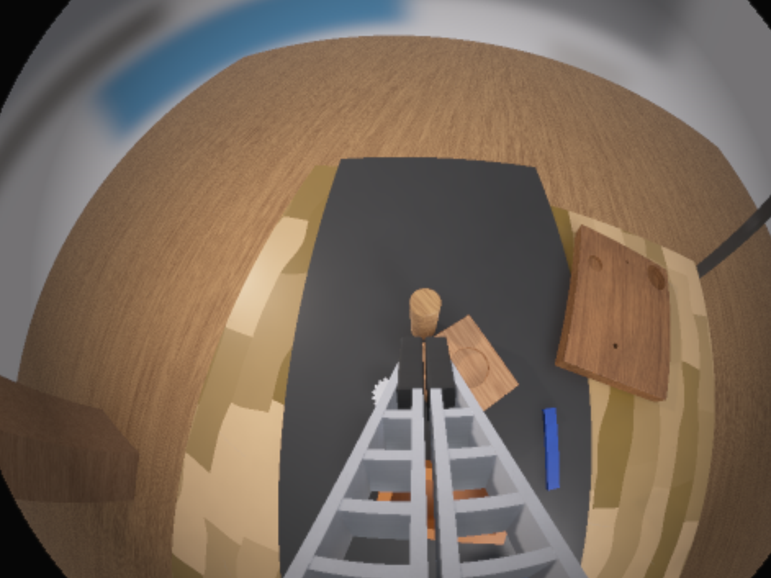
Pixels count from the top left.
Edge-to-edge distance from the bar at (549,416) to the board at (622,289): 4.1 cm
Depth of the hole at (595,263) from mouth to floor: 0.5 cm
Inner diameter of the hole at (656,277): 3.7 cm
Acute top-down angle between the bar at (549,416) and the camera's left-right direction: 89°
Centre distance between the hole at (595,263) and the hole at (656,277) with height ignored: 10.8 cm
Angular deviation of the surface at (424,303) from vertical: 89°
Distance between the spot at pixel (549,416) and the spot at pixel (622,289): 17.1 cm
